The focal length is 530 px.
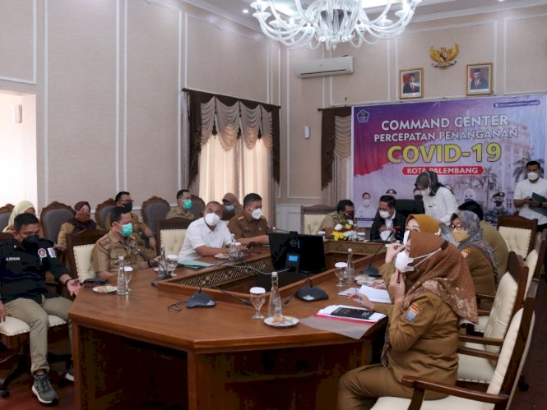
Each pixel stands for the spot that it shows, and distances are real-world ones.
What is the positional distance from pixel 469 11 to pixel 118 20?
4.93 m

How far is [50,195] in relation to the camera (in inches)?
219

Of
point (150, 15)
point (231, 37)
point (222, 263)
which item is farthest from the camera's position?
point (231, 37)

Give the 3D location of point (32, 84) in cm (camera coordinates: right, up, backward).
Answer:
(-246, 123, -538)

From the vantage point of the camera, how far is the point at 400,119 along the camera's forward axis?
818cm

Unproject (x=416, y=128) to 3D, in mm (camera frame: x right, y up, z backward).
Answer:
(2153, 1151, -8077)

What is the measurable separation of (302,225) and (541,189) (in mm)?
3186

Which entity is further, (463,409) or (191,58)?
(191,58)

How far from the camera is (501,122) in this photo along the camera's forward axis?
7.53 meters

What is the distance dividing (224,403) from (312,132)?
707cm

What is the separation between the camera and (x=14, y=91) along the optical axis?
5.24 m

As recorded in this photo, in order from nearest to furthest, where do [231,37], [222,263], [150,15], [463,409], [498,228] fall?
[463,409]
[222,263]
[498,228]
[150,15]
[231,37]

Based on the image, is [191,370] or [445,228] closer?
[191,370]

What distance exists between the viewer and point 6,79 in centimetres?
514

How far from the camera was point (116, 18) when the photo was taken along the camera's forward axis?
20.5 feet

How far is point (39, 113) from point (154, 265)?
2.57 meters

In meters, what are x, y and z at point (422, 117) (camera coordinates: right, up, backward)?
(2.23, 1.32, -8.05)

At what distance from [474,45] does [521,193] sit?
2.29 meters

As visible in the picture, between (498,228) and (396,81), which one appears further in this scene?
(396,81)

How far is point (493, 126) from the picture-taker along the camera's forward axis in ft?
24.9

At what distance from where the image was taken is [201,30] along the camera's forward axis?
7536 millimetres

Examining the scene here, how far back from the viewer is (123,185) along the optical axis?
643cm

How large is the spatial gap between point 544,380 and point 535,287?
6.28 ft
